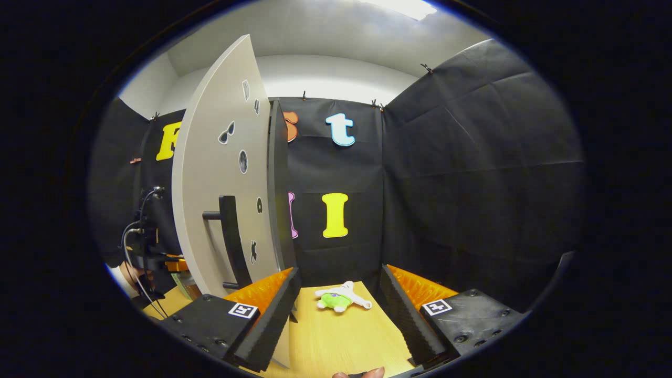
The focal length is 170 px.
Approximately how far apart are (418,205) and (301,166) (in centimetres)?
66.5

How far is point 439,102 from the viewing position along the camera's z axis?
52.4cm

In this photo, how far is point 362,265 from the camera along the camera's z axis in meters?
1.021

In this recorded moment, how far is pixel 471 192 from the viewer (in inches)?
17.96

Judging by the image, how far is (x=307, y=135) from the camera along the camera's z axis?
0.923m

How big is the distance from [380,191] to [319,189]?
1.275ft

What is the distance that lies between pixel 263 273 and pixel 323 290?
0.478m

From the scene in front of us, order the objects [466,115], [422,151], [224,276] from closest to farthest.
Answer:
[224,276]
[466,115]
[422,151]

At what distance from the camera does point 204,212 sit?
0.421 feet

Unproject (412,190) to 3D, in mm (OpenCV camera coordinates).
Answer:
(384, -16, 797)

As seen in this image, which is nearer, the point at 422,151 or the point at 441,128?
the point at 441,128

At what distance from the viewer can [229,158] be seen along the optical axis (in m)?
0.193

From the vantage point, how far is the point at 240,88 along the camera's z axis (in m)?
0.186

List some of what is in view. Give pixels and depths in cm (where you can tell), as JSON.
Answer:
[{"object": "table", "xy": [336, 341]}, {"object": "door", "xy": [220, 173], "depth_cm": 17.1}]

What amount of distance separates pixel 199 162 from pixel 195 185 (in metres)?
0.026

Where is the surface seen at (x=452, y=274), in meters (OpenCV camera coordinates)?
(0.488, 0.391, 0.505)

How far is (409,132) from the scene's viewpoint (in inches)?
30.40
